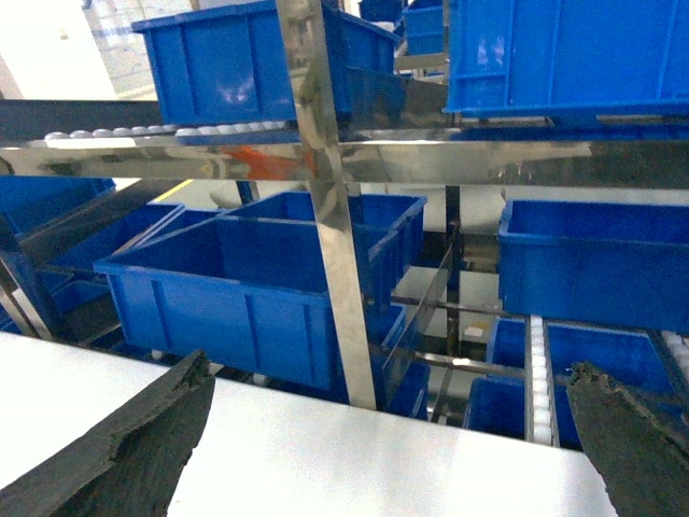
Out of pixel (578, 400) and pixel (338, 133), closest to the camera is pixel (578, 400).
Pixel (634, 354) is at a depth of 112.5cm.
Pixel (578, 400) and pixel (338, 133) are 31.6cm apart.
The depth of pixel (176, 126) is 78.2cm.
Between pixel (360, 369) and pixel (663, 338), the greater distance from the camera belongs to pixel (663, 338).
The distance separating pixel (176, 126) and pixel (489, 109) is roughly 63.3cm.
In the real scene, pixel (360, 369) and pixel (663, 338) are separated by 60.9cm, point to point.
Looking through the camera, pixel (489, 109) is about 33.3cm away.
